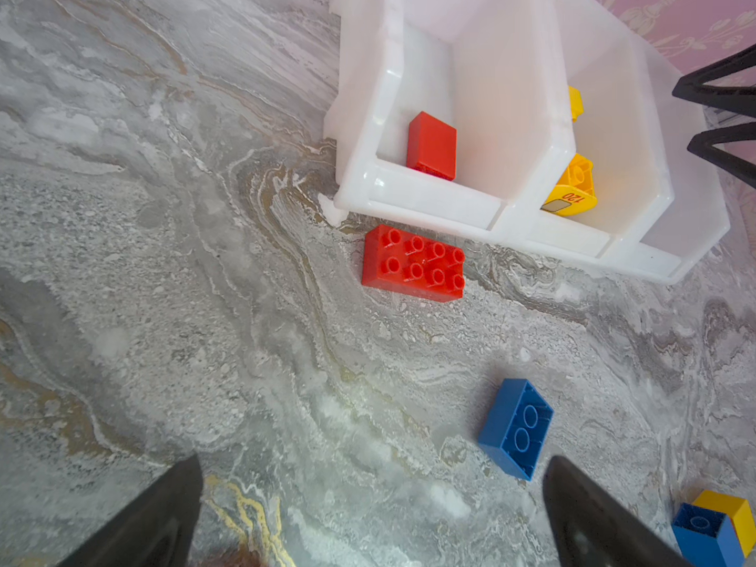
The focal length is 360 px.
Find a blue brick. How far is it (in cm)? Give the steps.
Location: (514, 430)
Edge pixels: (488, 417), (545, 436)
Apparent size = √((545 − 488)² + (436 − 417)²) = 60 px
True size ≈ 4.0 cm
Distance from the camera = focal length × true size / apparent size = 360 × 4.0 / 60 = 24.0 cm
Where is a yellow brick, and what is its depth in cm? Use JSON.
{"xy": [735, 506], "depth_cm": 32.4}
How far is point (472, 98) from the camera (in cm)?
26.6
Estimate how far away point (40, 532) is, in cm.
12.9
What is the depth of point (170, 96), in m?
0.182
